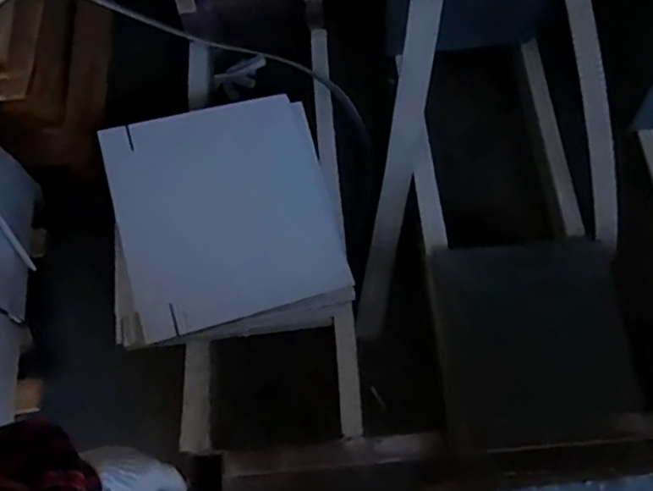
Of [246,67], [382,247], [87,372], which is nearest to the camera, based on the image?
[87,372]

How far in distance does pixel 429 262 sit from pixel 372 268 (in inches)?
6.60

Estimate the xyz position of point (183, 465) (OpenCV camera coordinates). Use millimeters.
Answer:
(-238, 366, 1019)

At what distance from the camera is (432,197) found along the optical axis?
115.0 centimetres

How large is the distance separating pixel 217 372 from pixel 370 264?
1.270 feet

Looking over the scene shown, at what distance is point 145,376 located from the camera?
3.626ft

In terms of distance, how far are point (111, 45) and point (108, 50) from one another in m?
0.03

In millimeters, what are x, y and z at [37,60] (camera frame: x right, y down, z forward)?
(-481, -308, 1016)

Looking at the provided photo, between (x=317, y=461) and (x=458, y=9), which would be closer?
(x=317, y=461)

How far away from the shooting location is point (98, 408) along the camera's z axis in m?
1.09

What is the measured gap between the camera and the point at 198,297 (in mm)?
1049

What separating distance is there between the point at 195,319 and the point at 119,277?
0.524 feet

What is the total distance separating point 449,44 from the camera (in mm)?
1266

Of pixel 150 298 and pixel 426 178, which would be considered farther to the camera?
pixel 426 178

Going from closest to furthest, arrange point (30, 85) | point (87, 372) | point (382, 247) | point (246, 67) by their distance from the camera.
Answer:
1. point (30, 85)
2. point (87, 372)
3. point (382, 247)
4. point (246, 67)

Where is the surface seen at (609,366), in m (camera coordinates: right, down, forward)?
(0.550, 0.236, 1.185)

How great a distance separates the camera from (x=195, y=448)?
3.374 ft

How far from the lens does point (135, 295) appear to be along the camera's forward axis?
3.383 ft

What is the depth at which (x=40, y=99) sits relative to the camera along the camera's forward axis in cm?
107.2

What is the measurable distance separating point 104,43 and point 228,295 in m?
0.67

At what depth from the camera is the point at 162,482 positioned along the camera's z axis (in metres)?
0.56

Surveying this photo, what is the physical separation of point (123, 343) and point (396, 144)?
0.61m
